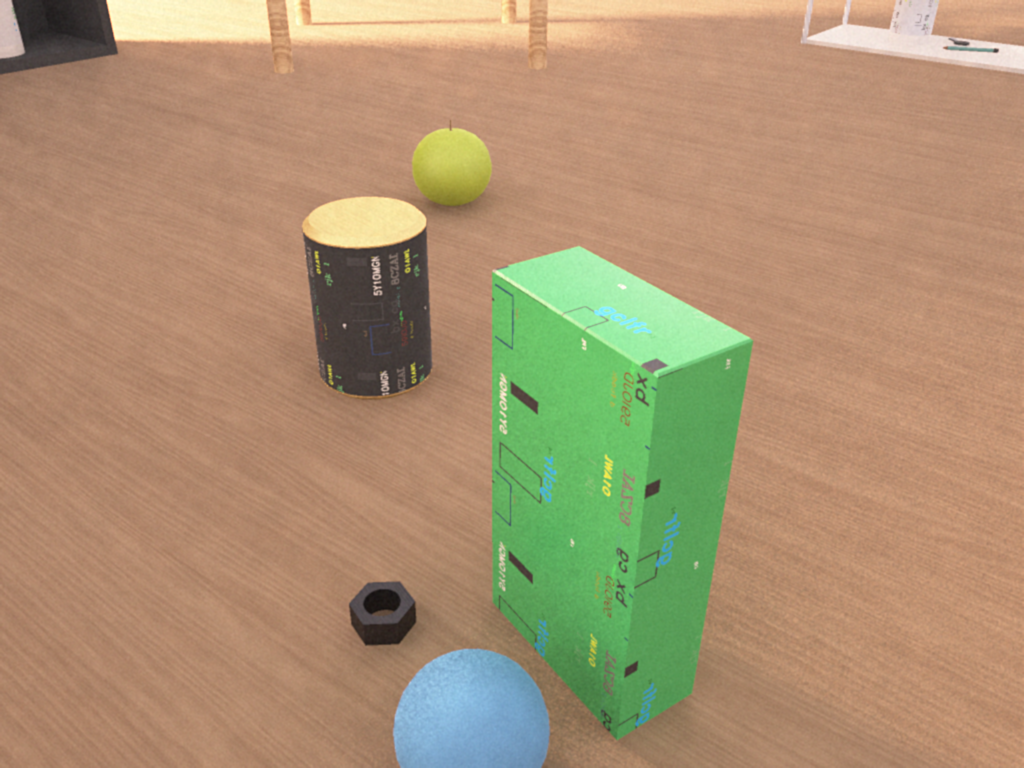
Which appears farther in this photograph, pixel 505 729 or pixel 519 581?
pixel 519 581

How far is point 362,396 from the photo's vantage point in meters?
0.562

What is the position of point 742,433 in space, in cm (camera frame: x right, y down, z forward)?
(13.9, 3.0, 54.0)

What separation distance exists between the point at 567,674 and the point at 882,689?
13.4cm

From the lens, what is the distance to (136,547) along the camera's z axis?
17.67 inches

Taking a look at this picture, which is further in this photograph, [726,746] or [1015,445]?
[1015,445]

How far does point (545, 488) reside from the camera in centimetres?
34.4

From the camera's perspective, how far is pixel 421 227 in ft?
1.744

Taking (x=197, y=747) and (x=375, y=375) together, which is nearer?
(x=197, y=747)

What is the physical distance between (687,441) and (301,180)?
0.722 metres

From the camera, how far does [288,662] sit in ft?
1.273

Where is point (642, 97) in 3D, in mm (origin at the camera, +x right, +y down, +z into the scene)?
(178, -391, 1221)

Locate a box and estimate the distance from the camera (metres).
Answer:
[609,475], 0.304 metres

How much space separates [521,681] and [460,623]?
3.68 inches

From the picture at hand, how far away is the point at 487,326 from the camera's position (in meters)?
0.653

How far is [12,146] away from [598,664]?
963mm

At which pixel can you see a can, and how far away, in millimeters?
[369,296], 525 millimeters

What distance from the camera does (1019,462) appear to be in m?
0.518

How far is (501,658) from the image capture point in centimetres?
32.6
